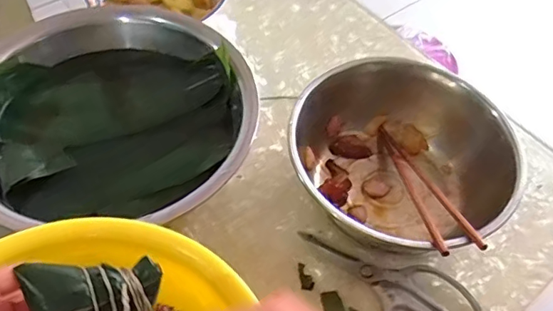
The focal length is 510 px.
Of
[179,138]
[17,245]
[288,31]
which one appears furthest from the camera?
[288,31]

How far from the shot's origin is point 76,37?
0.649m

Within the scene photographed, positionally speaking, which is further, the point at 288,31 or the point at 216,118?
the point at 288,31

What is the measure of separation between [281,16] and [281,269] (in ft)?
1.394

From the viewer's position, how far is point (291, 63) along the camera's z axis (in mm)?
753

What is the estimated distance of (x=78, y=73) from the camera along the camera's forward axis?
0.665 metres

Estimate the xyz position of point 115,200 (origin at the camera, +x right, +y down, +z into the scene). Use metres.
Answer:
(-0.180, 0.050, 0.577)

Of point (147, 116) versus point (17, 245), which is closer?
point (17, 245)

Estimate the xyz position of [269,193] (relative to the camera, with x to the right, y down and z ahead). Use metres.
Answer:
(-0.008, 0.046, 0.615)

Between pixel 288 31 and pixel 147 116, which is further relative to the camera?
pixel 288 31

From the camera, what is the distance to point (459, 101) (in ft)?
2.040

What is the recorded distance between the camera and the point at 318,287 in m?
0.554

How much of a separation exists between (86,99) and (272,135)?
0.789 ft

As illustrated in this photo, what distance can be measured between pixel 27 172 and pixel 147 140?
0.133m

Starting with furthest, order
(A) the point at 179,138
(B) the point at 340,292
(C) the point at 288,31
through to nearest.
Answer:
(C) the point at 288,31, (A) the point at 179,138, (B) the point at 340,292

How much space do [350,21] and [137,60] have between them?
0.349m

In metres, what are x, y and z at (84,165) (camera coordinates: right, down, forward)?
(-0.221, 0.011, 0.591)

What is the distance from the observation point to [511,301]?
565mm

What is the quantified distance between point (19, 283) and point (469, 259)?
477 millimetres

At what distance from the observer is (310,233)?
1.890 ft

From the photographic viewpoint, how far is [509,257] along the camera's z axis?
595 mm

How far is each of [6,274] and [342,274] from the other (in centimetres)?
36.6

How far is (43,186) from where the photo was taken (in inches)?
22.13
